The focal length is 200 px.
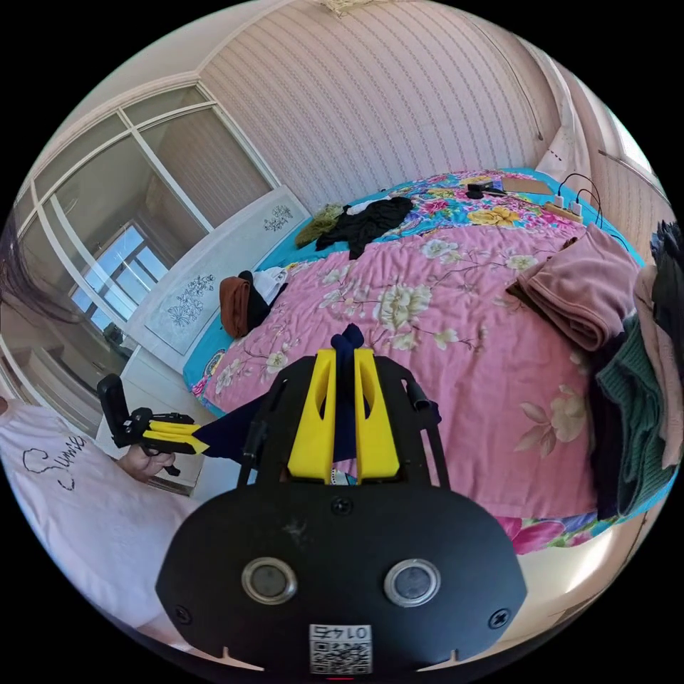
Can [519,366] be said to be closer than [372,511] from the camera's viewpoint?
No

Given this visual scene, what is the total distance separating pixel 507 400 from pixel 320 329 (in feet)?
1.598

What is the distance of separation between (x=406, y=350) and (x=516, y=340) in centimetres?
22.0

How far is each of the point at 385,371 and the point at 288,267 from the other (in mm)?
1128

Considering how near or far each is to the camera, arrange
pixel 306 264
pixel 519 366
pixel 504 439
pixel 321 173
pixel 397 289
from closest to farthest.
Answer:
pixel 504 439
pixel 519 366
pixel 397 289
pixel 306 264
pixel 321 173

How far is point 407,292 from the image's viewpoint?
49.5 centimetres

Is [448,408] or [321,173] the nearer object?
[448,408]

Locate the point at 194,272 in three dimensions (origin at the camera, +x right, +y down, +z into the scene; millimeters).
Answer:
(-954, -498, 1027)

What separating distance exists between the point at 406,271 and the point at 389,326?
20.3cm

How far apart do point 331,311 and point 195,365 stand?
0.856m

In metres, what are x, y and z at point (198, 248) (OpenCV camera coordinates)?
(-0.961, -0.679, 1.033)

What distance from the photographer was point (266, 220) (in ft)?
4.618

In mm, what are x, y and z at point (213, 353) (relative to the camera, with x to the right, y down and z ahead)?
(-657, 21, 901)

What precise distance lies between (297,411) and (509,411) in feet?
1.040

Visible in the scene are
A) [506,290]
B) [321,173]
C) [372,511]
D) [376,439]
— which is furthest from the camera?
[321,173]

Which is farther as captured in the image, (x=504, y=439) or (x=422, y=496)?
(x=504, y=439)

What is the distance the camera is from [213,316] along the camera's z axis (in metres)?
1.142

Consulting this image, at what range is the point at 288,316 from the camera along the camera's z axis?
2.288ft

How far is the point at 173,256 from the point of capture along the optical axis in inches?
39.65

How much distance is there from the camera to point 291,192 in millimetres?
1569

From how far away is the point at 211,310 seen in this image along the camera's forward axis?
1133mm

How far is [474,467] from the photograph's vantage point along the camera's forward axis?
0.212 meters

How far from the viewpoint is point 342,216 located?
43.98 inches
